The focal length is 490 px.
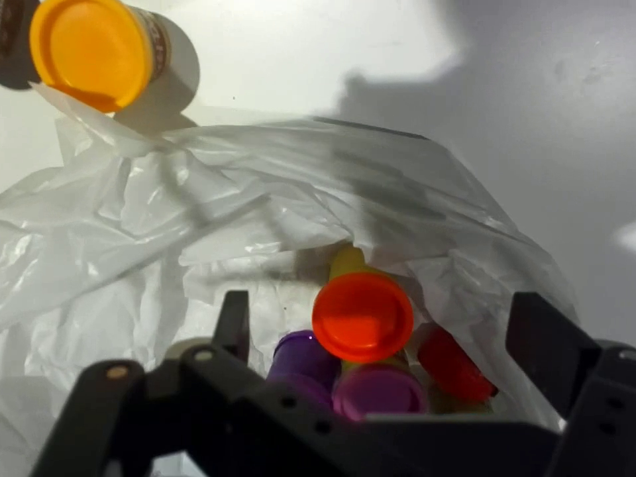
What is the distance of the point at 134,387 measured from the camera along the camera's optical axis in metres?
0.099

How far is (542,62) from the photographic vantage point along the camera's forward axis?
24.7 centimetres

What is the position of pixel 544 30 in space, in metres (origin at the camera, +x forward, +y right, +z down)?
(0.240, 0.108, -0.100)

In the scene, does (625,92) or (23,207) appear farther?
(625,92)

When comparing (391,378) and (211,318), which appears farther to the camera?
(211,318)

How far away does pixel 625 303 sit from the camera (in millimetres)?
299

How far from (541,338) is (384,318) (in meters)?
0.114

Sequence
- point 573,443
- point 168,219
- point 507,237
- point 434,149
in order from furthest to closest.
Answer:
point 434,149 > point 507,237 > point 168,219 > point 573,443

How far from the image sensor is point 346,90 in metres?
0.257

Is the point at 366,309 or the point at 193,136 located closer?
the point at 193,136

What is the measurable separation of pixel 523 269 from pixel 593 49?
0.378 feet

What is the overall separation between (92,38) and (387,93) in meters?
0.143

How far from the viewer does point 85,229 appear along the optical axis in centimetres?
19.9

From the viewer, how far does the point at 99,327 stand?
0.890 feet

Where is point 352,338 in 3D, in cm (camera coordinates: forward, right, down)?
(25.5, 1.7, 5.2)

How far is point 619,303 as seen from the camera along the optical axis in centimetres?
29.9

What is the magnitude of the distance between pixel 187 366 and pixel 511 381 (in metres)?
0.189

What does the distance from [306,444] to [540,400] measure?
0.202 m

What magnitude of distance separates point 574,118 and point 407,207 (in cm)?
10.9

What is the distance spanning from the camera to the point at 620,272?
0.953ft

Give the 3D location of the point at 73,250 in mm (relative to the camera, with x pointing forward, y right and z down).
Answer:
(201, -105, 5)

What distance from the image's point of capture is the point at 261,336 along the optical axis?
1.026 ft

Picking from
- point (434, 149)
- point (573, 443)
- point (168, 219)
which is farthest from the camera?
point (434, 149)
